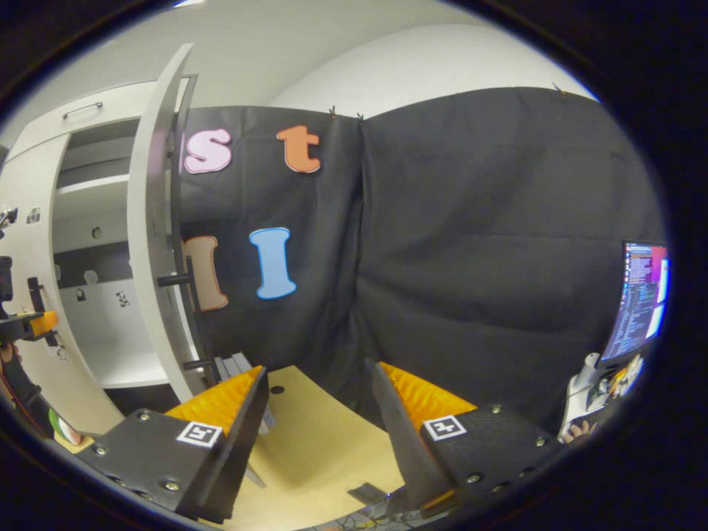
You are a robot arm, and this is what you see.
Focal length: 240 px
(1) Which one is closer to the lens, pixel (423,281) or pixel (350,224), in this image? Answer in a sentence.
Solution: Pretty sure it's pixel (423,281).
(2) Next: pixel (338,405) or pixel (363,161), which is closer to the camera? Answer in a sentence.
Solution: It's pixel (338,405).
(3) Tell me if pixel (258,352) is nearer to the camera than 0.5 metres. Answer yes or no.
Solution: no
(4) What distance is pixel (304,150) from the camera at? (in meters) Answer in a sentence.
Solution: Pixel (304,150) sits about 1.03 metres away.
(5) What's the camera's distance to pixel (324,277)? (in meters) Answer in a sentence.
Solution: It's 1.11 metres away.
